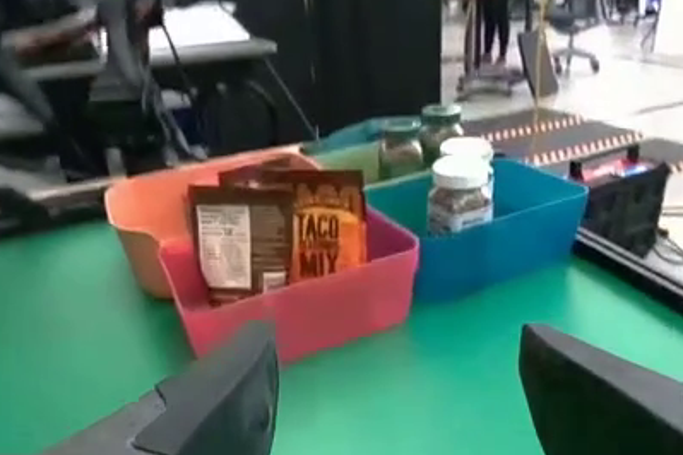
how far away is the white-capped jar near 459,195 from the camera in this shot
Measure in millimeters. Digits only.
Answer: 442
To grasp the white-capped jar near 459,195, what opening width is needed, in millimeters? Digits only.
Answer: 51
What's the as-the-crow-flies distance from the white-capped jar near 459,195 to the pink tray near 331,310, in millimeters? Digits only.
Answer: 138
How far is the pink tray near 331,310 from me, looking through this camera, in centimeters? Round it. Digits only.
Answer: 40
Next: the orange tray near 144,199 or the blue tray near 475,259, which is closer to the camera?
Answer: blue tray
